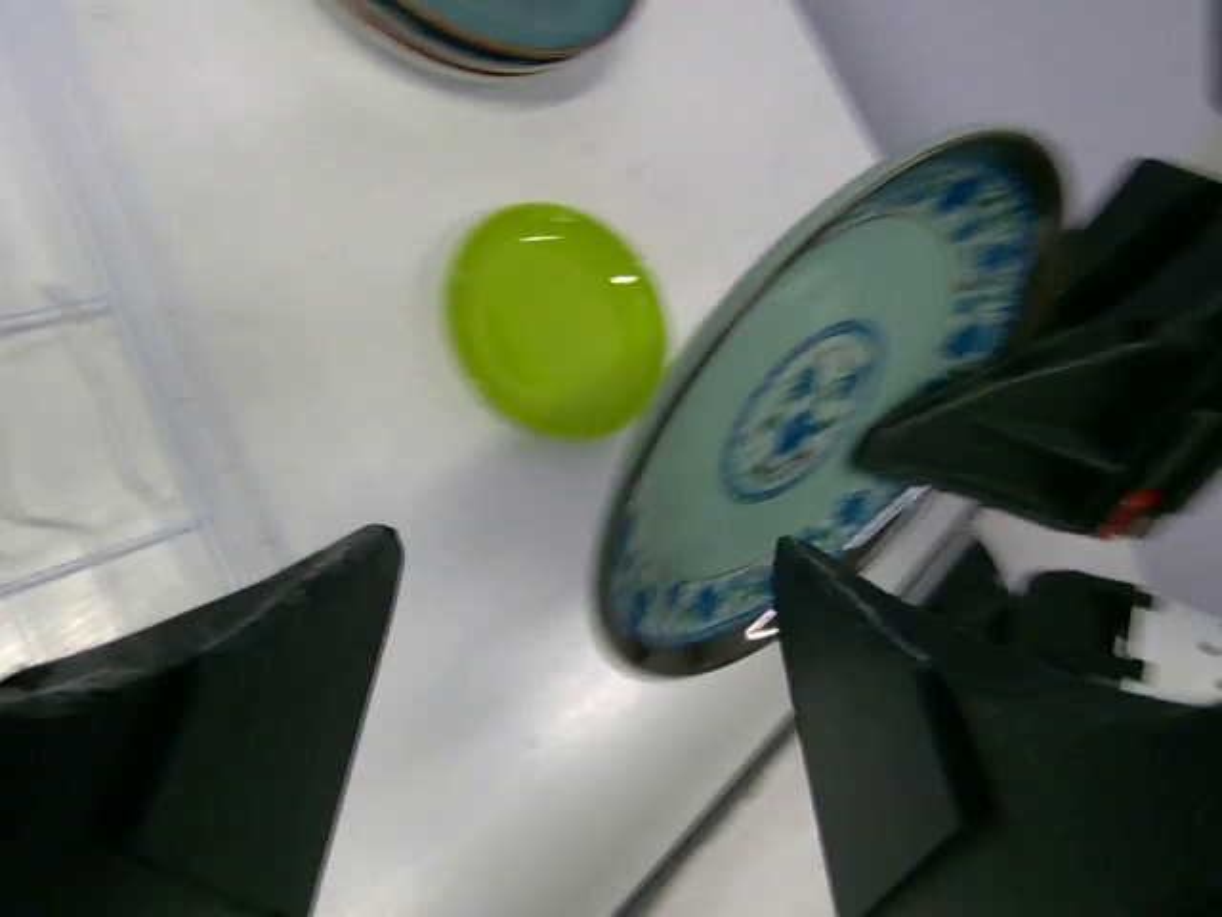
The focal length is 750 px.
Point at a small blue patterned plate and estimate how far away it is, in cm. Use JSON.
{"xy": [898, 287], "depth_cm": 15.4}
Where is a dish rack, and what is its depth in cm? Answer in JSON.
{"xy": [134, 507], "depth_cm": 33.8}
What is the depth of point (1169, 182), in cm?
20.8
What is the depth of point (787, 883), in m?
0.47
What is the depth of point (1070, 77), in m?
0.58
